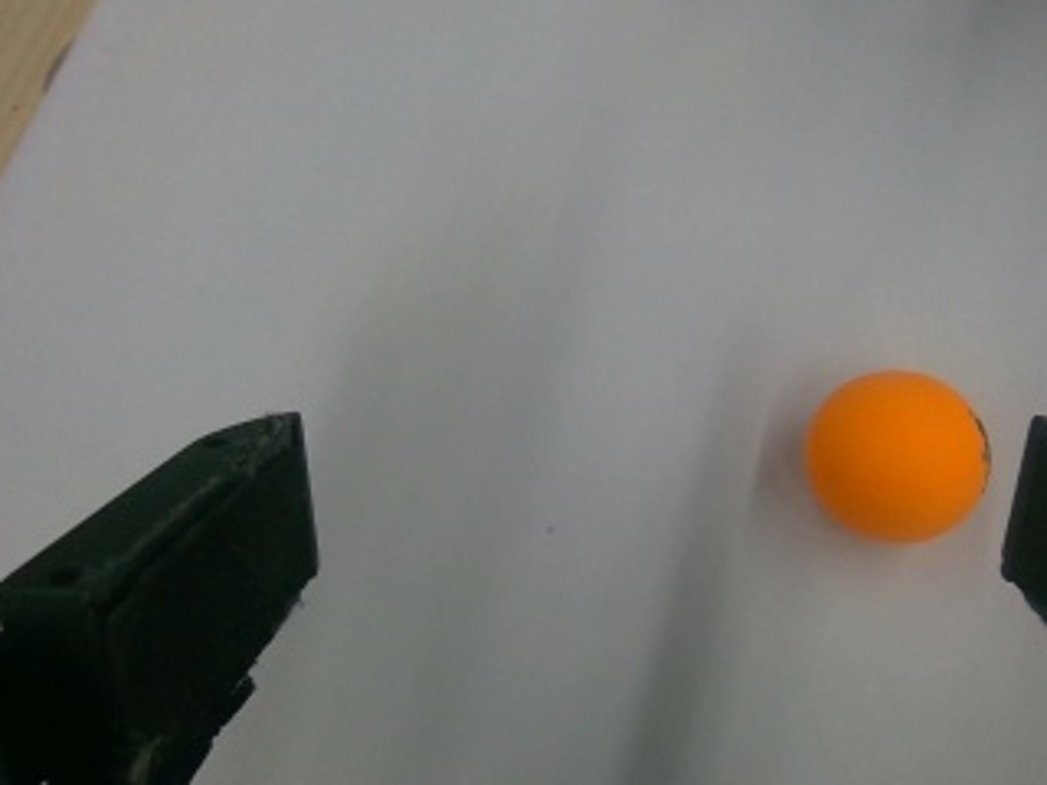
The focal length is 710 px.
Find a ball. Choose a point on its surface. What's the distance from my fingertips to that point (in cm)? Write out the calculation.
Where the fingertips would meet: pixel (656, 440), depth ≈ 11.4 cm
Ball: pixel (898, 453), depth ≈ 15.3 cm
Ahead = object depth - fingertip depth = 15.3 - 11.4 = 3.9 cm
Right of the fingertips ≈ 5.6 cm
Down from the fingertips ≈ 0.5 cm
Distance = √(ahead² + right² + down²) = √(3.9² + 5.6² + 0.5²) = 6.8 cm
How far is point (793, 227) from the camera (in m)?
0.212
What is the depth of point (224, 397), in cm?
22.6
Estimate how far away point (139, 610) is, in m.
0.058
